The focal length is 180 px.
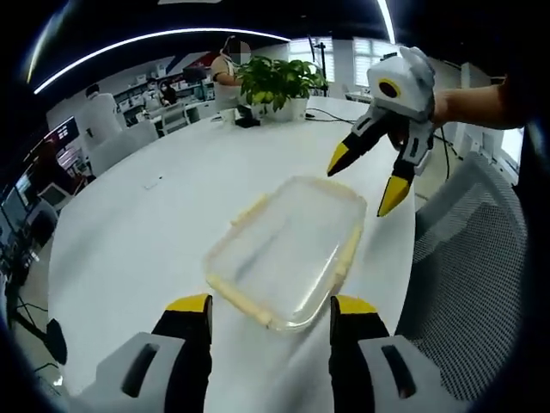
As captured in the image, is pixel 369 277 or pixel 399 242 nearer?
pixel 369 277

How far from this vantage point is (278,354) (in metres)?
0.139

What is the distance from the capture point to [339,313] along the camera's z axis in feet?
0.271

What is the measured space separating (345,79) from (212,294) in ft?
18.748

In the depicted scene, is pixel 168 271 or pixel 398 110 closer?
pixel 398 110

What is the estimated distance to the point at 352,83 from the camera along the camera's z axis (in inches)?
148.53

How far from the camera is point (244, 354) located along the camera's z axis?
0.459ft

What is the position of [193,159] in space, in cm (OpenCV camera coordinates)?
(-23.9, -16.3, 50.3)

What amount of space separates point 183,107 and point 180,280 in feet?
11.177

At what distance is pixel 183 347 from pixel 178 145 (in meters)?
0.781

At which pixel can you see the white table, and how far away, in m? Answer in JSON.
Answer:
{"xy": [155, 232], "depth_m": 0.278}

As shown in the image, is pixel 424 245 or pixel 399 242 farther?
pixel 424 245

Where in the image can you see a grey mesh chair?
[464, 284]

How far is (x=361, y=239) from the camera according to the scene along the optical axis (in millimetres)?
237

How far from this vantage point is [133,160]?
0.642 m

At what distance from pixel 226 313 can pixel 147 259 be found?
0.535 feet

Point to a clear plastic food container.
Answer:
(288,249)

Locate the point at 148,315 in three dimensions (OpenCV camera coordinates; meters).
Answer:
(-0.158, 0.131, 0.165)

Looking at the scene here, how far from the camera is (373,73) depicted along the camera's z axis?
134mm

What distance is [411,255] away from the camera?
0.202 metres
